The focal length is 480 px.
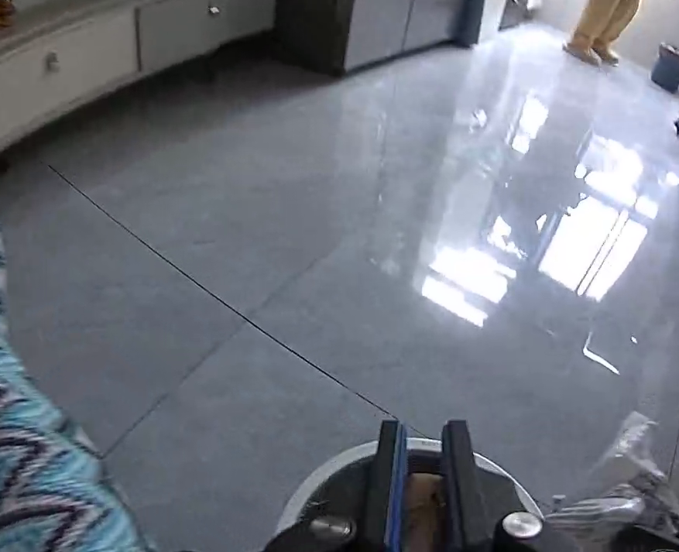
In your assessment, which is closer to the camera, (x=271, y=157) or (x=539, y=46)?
(x=271, y=157)

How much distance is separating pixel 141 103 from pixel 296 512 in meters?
1.422

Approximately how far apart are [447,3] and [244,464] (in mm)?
2012

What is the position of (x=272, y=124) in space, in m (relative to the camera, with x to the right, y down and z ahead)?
(-0.206, -0.440, 1.334)

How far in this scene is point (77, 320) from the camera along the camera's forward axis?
797 millimetres

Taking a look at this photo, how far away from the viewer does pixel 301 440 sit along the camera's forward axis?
26.75 inches

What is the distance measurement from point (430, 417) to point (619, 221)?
2.944 ft

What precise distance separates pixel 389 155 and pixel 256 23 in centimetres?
78.7

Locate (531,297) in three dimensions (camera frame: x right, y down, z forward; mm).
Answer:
(398, 43, 932)

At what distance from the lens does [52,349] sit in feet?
2.447

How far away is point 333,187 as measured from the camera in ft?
3.723

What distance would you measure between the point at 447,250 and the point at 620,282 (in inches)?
17.38

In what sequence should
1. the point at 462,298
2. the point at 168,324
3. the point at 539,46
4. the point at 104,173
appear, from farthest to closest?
1. the point at 539,46
2. the point at 104,173
3. the point at 462,298
4. the point at 168,324

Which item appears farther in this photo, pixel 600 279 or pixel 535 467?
pixel 600 279

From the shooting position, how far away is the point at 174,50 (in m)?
1.332

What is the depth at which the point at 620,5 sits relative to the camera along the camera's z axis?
2.112 meters

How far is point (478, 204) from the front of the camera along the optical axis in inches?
45.12

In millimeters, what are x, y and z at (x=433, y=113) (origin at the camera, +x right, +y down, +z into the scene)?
(297, -543, 1492)

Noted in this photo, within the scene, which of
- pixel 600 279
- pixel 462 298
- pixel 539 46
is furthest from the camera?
pixel 539 46

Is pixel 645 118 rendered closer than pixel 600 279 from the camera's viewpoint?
No

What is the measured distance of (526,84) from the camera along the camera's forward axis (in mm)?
1866

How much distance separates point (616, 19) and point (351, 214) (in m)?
2.405

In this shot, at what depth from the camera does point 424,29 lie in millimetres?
1833
